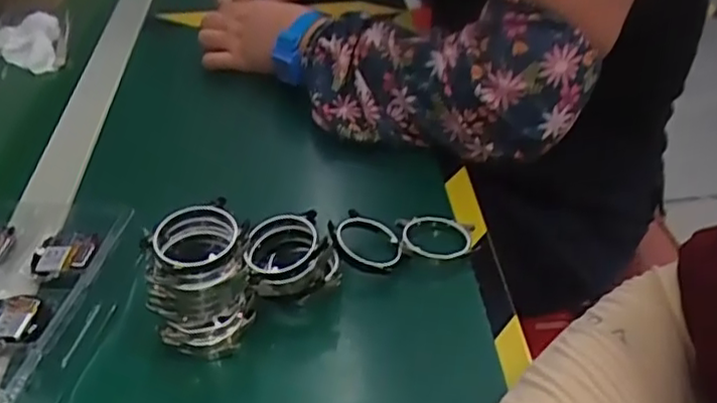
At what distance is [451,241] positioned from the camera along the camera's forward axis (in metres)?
0.47

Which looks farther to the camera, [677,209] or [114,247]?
[677,209]

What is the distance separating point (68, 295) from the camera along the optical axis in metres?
0.41

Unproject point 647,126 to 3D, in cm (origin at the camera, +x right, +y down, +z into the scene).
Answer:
(29.3, -7.6, 67.6)

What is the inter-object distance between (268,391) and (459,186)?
0.675 feet

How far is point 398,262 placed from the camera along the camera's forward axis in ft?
1.40

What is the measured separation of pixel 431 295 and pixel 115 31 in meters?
0.47

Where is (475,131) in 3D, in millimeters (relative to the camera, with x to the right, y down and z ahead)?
(88, -53, 501)

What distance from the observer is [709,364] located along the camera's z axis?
27.2 centimetres

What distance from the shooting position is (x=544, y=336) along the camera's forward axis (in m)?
0.82

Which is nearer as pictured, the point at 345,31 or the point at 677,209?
the point at 345,31

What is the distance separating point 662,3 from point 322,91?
0.29 metres

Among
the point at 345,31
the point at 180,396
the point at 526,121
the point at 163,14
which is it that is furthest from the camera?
the point at 163,14

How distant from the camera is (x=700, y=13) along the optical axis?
64.0cm

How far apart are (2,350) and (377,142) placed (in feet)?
0.97

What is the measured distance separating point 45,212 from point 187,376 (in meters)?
0.16

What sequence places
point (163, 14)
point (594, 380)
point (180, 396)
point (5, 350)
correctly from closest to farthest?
1. point (594, 380)
2. point (5, 350)
3. point (180, 396)
4. point (163, 14)

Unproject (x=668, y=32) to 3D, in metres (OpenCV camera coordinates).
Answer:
(0.277, -0.151, 0.597)

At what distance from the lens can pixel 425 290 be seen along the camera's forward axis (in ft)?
1.41

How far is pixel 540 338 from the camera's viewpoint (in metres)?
0.82

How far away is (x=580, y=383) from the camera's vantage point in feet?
0.97

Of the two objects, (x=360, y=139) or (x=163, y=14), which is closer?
(x=360, y=139)

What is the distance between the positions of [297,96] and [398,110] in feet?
0.34
